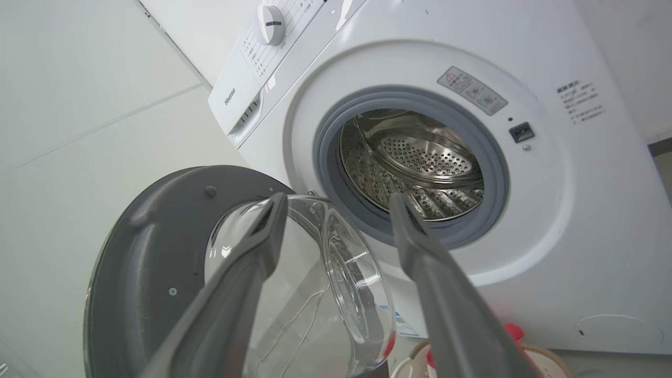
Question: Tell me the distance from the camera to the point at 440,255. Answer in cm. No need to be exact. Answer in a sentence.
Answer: That's 8 centimeters.

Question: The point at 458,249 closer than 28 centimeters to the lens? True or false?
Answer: False.

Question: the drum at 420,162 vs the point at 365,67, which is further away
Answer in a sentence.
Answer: That would be the drum at 420,162.

